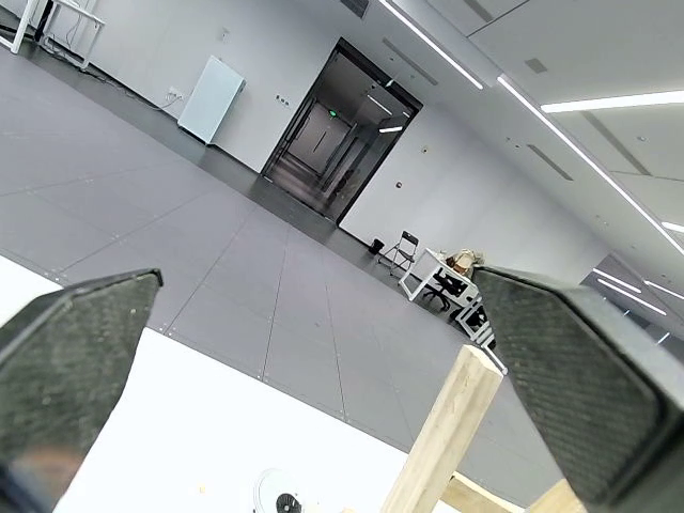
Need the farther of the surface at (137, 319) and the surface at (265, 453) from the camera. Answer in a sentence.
The surface at (265, 453) is further away.
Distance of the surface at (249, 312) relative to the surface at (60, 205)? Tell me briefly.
Around 41.1 inches, point to point.
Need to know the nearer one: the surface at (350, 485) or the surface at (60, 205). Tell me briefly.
Going with the surface at (350, 485).
